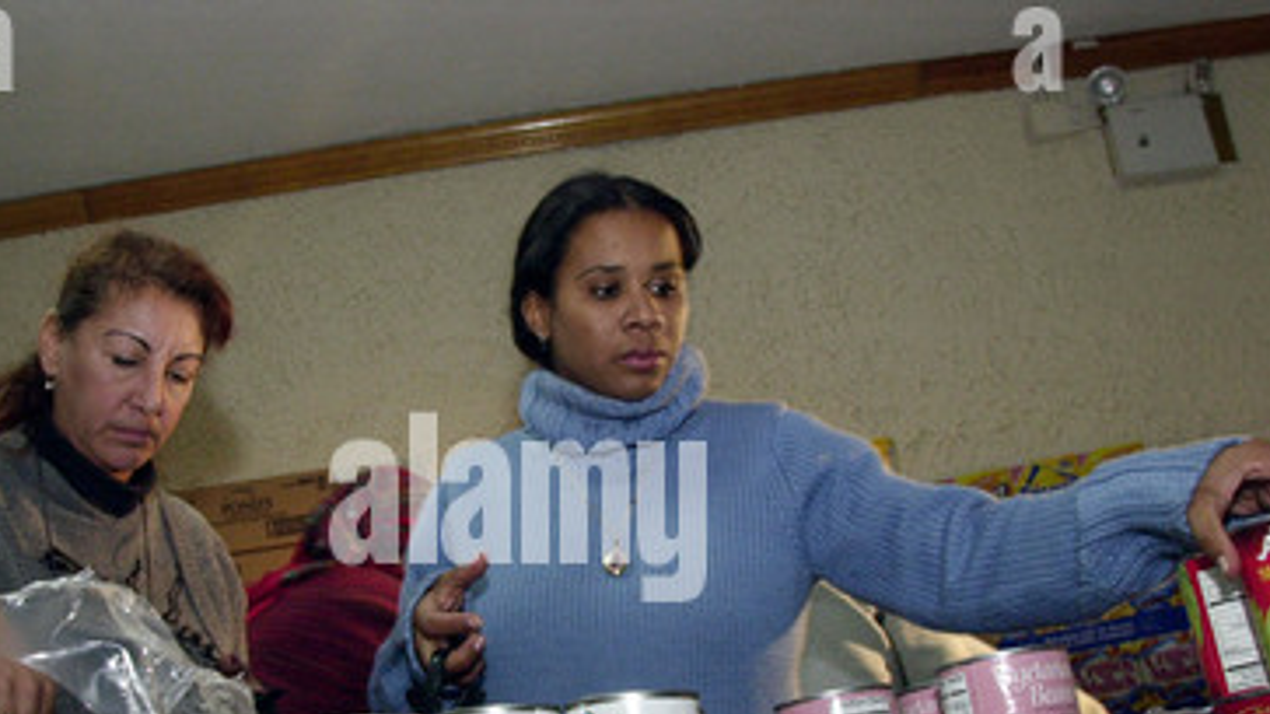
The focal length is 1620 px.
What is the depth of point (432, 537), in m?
1.412
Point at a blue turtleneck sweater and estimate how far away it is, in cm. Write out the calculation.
Location: (750, 561)
Edge pixels: (407, 575), (1184, 540)
Size in pixels = √((1184 - 407)² + (575 - 540)²) = 778 px
Physical size ≈ 62.8 cm
Distance = focal length × physical size / size in pixels = 1620 × 62.8 / 778 = 130.8 cm
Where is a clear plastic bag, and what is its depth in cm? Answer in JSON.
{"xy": [92, 680], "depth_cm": 102.8}
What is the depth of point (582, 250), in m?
1.489
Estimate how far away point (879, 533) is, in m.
1.271
